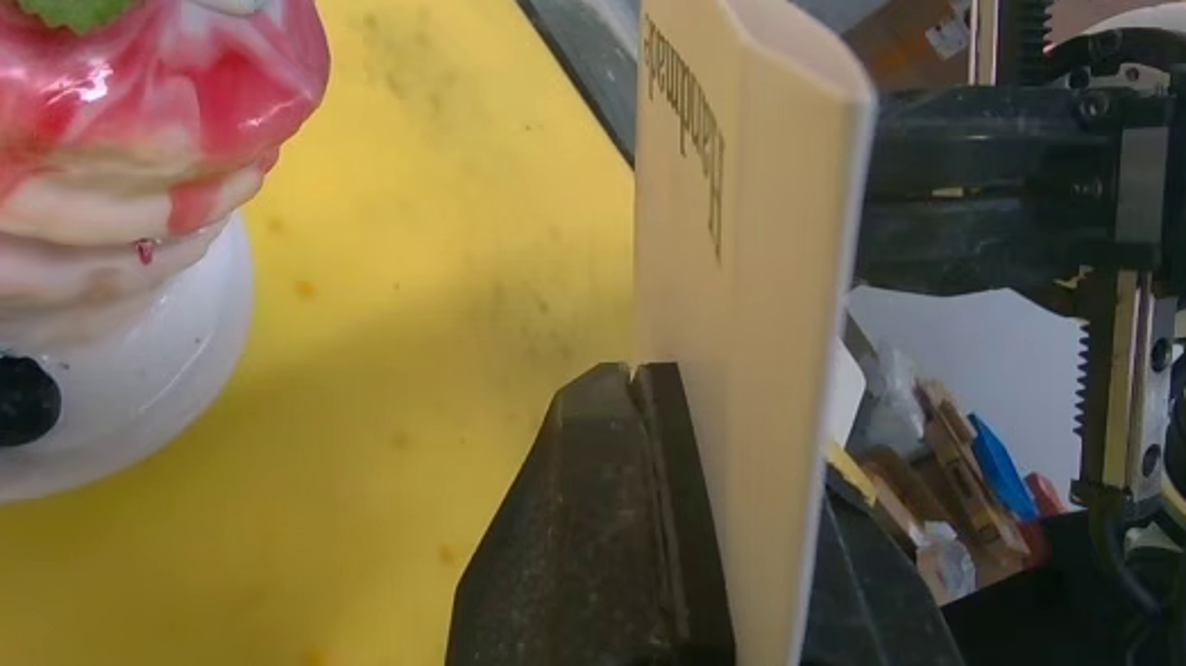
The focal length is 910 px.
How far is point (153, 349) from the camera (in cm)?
14.9
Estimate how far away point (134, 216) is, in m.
0.12
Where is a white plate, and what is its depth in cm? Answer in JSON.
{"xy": [134, 386], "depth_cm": 14.3}
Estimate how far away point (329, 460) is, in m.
0.18
